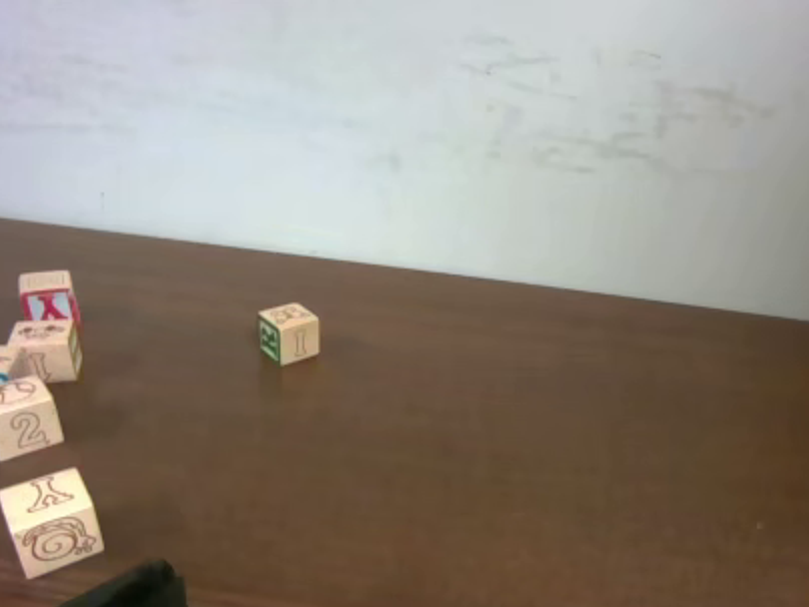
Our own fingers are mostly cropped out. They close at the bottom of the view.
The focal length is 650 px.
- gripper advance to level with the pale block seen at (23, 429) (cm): 21.6
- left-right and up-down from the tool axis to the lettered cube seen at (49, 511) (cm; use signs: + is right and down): (-19.0, 10.1)
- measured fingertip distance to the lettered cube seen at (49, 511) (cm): 26.1
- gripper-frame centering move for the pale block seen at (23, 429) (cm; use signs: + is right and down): (-24.7, 10.2)
